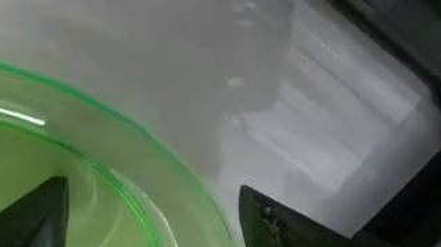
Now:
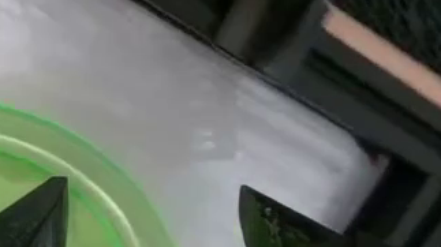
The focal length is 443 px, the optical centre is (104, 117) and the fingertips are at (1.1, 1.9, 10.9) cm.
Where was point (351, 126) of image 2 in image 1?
[438, 71]
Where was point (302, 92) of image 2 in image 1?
[390, 22]
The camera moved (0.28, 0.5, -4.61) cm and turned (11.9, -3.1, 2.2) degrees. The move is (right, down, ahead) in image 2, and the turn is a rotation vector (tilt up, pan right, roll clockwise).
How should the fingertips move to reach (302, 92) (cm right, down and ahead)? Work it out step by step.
Match in image 1: (390, 22)
Lens distortion: small
With the camera's turn undone = (390, 22) rotated by (-11.9, 3.1, -2.2) degrees = (415, 102)
Shift in x = 415 - 302 = 113 px
Pixels from centre = 415 - 104 = 311 px
Depth = (focal length · move right - pixels from centre · move ahead) / shift = (443 · 0.28 - 311 · (-4.61)) / 113 = (124.04 - (-1433.71)) / 113 = 1557.75 / 113 = 13.8 cm
Right of the camera = (x - centre x) · depth / focal length = (302 - 104) · 13.8 / 443 = 6.2 cm
Down from the camera = (y - centre y) · depth / focal length = (92 - 117) · 13.8 / 443 = -0.8 cm
Offset = (right, down, depth) - fingertips = (6.2, -0.8, 13.8) - (1.1, 1.9, 10.9) = (5.1, -2.7, 2.9) cm
Between the fingers? no
